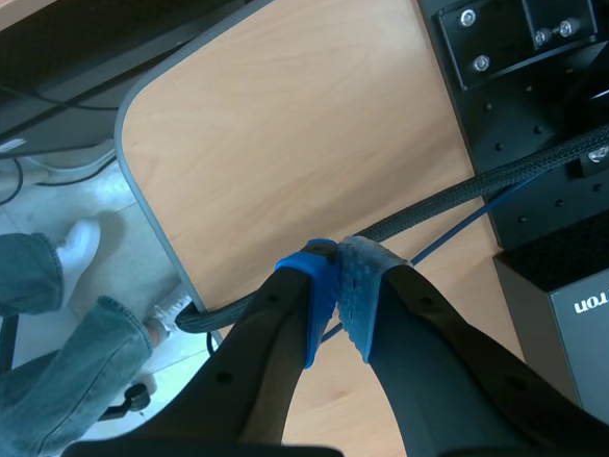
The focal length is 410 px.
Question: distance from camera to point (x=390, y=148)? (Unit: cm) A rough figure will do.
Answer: approx. 31 centimeters

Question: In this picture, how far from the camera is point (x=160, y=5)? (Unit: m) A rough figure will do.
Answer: approx. 0.42 meters

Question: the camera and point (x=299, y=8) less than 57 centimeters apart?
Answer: yes

